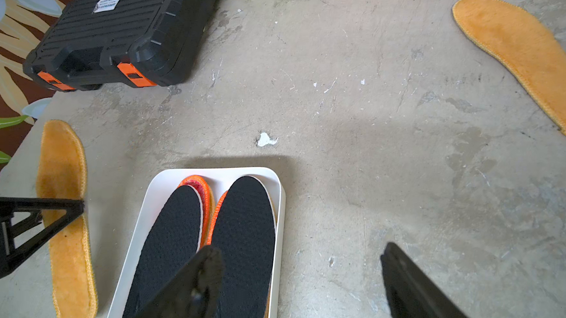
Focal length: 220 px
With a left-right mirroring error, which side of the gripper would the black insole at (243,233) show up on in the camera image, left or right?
right

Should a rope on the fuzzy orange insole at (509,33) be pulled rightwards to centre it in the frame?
no

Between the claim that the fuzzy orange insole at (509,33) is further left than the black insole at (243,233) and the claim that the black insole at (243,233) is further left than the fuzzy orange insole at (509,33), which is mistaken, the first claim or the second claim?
the first claim

